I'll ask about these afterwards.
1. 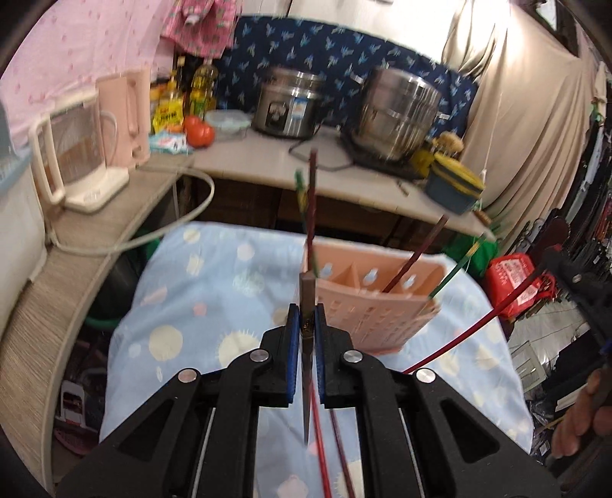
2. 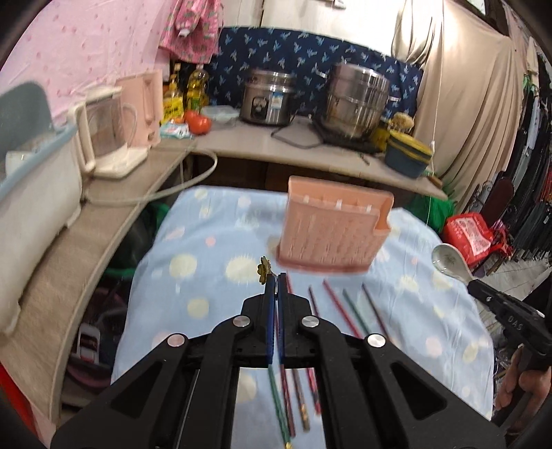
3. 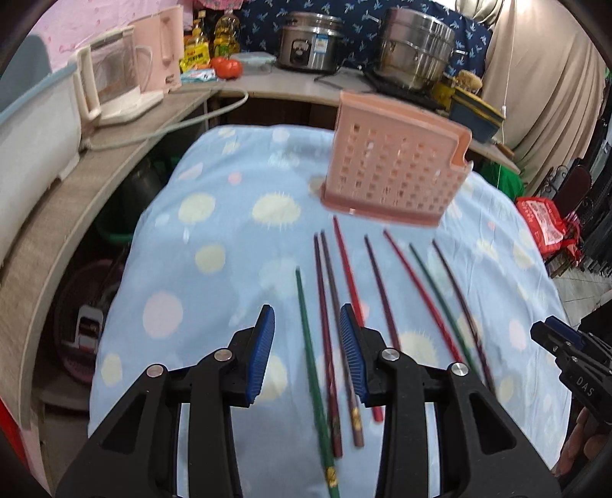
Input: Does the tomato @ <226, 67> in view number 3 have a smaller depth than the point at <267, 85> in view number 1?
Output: Yep
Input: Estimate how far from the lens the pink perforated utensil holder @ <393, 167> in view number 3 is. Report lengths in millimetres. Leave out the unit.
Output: 249
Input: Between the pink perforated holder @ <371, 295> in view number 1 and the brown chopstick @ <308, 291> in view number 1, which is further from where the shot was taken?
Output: pink perforated holder
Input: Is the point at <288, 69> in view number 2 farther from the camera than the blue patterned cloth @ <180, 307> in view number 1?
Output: Yep
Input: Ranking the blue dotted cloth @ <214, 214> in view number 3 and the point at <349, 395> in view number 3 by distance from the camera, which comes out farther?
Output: blue dotted cloth @ <214, 214> in view number 3
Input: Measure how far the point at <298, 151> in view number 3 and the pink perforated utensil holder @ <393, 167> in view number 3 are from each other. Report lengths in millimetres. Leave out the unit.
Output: 184
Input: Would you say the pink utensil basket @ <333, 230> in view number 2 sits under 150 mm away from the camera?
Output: Nope
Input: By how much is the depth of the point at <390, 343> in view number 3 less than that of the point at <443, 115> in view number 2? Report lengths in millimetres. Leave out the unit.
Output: 600
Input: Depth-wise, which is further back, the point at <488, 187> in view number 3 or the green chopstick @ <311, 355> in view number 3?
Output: point at <488, 187> in view number 3
